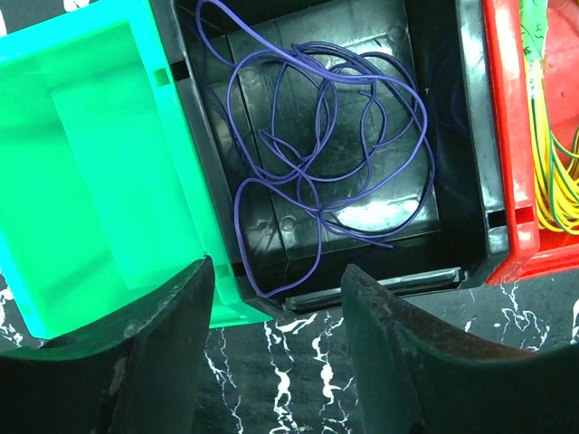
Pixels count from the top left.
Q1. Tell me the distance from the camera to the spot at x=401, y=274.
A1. 21.2 cm.

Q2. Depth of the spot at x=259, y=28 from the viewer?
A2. It's roughly 21.8 cm from the lens.

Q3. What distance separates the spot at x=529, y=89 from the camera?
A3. Looks like 15.3 cm.

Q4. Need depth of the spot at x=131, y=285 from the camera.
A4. The spot at x=131, y=285 sits about 28.0 cm away.

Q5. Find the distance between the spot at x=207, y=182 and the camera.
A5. It's roughly 16.9 cm from the lens.

